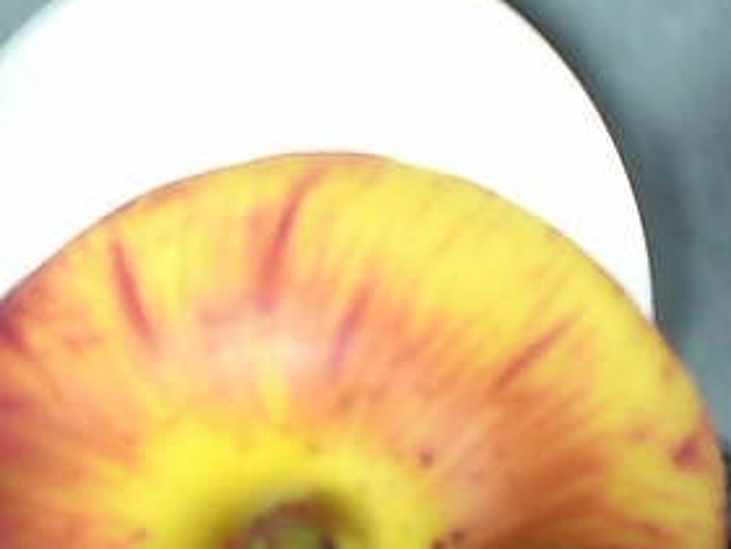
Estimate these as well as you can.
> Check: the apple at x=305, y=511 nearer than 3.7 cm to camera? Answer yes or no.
No.
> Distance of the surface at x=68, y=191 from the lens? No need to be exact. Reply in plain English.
Seen from the camera, the surface at x=68, y=191 lies at a depth of 34 cm.
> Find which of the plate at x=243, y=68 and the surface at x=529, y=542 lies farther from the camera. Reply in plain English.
Between the plate at x=243, y=68 and the surface at x=529, y=542, the greater distance from the camera belongs to the plate at x=243, y=68.
